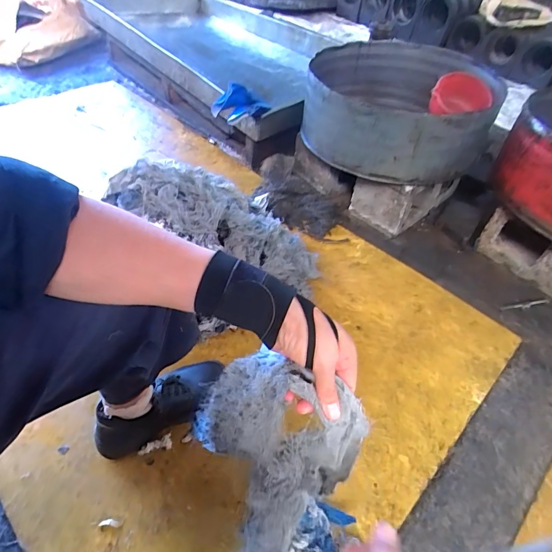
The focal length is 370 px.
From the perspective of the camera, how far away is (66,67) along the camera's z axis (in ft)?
6.302

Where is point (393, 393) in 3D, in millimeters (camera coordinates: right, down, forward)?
(252, 252, 801)

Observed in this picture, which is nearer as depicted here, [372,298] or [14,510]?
[14,510]

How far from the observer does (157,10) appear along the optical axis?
2208 millimetres

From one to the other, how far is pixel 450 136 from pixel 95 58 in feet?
6.504

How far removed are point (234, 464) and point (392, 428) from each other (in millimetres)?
321

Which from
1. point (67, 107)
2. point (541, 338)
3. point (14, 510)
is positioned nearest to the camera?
point (14, 510)

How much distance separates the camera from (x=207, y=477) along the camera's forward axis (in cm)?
67.3

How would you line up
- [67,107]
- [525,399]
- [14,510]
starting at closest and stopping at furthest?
1. [14,510]
2. [525,399]
3. [67,107]

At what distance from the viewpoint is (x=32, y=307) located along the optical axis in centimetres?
34.4

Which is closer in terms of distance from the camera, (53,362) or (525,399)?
(53,362)

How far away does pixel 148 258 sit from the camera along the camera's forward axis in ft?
1.065

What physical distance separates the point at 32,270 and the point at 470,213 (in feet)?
3.737

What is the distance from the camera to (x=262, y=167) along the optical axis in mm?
1352

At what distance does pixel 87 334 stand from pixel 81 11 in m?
2.645

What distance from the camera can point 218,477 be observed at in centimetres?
67.3

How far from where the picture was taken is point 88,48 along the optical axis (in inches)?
82.10

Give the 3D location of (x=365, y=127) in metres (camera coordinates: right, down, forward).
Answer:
(0.229, -0.378, 0.951)

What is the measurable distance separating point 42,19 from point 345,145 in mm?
2194

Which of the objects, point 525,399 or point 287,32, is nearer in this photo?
point 525,399

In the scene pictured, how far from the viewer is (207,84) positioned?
1339mm

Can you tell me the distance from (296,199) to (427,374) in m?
0.641

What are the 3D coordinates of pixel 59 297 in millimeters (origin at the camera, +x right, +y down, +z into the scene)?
(-197, 19, 339)
